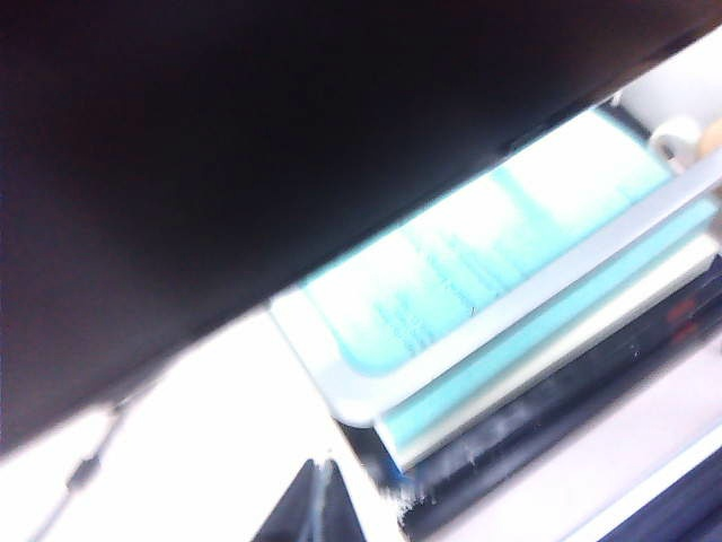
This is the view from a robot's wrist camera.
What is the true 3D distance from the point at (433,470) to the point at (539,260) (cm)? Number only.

14.0

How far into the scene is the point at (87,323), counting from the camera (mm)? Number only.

165

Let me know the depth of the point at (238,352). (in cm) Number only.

40.6

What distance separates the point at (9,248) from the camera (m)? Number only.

0.132

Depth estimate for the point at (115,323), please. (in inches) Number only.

6.8

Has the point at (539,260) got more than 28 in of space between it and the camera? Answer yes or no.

No

